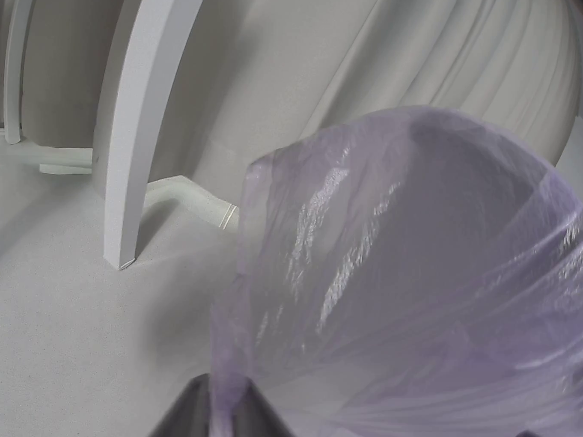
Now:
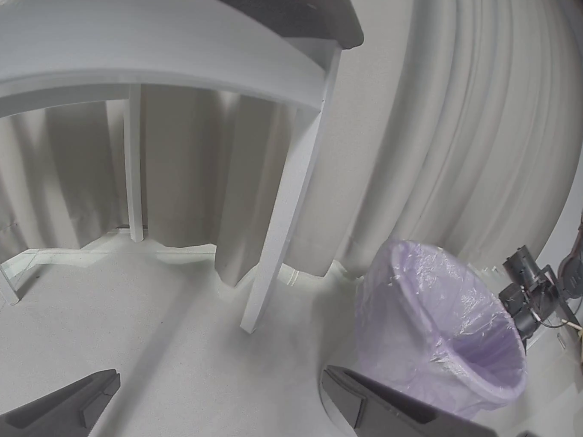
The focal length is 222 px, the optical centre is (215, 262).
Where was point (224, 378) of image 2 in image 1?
[53, 339]
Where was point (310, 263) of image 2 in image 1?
[235, 187]
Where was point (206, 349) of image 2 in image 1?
[39, 287]
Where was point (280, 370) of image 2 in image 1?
[157, 334]
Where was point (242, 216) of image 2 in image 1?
hidden
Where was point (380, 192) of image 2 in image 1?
[344, 110]
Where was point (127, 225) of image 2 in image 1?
[3, 121]
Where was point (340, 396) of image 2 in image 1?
on the gripper
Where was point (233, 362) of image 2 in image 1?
[77, 313]
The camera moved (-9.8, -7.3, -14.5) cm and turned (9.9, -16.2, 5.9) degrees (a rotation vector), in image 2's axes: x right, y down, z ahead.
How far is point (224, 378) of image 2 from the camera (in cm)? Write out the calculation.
Match in image 1: (53, 339)
Lens distortion: too large to triangulate
Depth: about 32.3 cm
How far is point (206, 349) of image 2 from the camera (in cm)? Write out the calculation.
Match in image 1: (39, 287)
Lens distortion: too large to triangulate
Depth: about 36.0 cm
